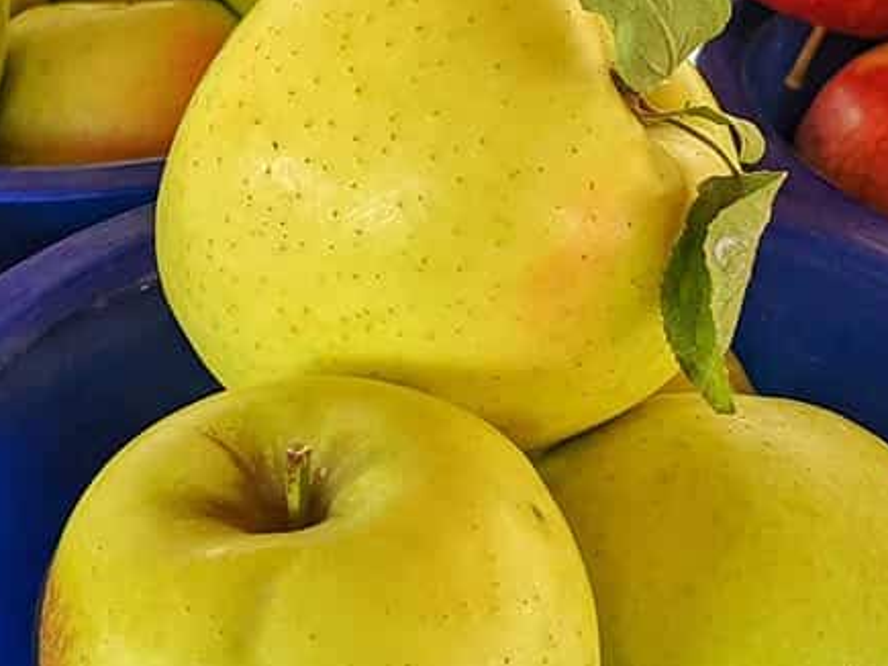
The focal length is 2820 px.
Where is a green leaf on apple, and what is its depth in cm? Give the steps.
Position in the image: (715, 276)
Edge pixels: (693, 383), (735, 174)
Span in pixels = sqrt((735 - 693)**2 + (383 - 174)**2) = 213 px
Real span ~ 3.2 cm
Depth = focal length * real span / span in pixels = 2820 * 3.2 / 213 = 42.4 cm
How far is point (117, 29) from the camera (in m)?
0.615
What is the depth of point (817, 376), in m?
0.516
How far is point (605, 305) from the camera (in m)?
0.438
